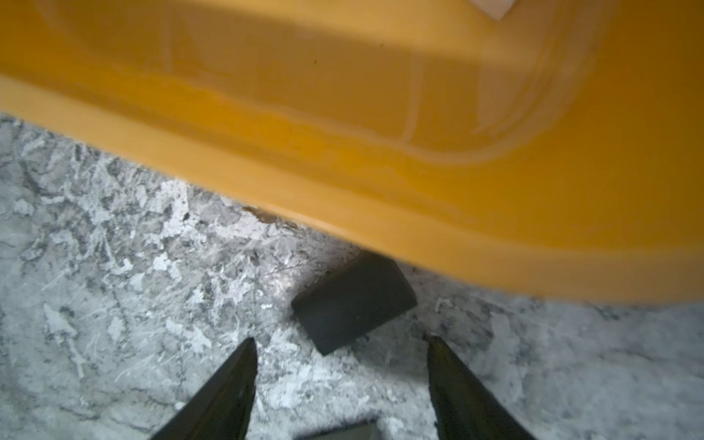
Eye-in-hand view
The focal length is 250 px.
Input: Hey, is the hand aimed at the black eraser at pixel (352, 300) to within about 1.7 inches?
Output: yep
